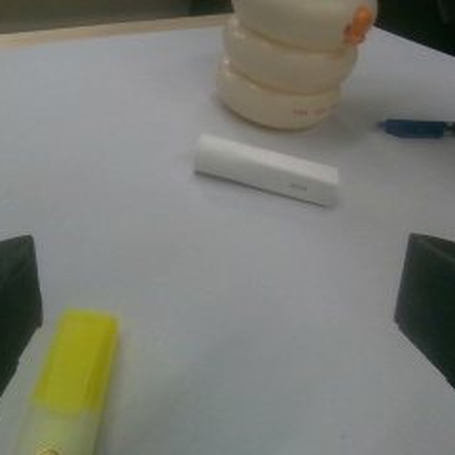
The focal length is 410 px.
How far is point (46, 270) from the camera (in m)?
0.196
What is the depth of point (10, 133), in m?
0.281
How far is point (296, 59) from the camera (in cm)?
28.4
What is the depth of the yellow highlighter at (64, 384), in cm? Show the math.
True size ≈ 2.4 cm
Endpoints: (38, 377), (104, 395)
Apparent size = sqrt((104 - 38)^2 + (395 - 377)^2) = 68 px
Depth = focal length * true size / apparent size = 410 * 2.4 / 68 = 14.5 cm
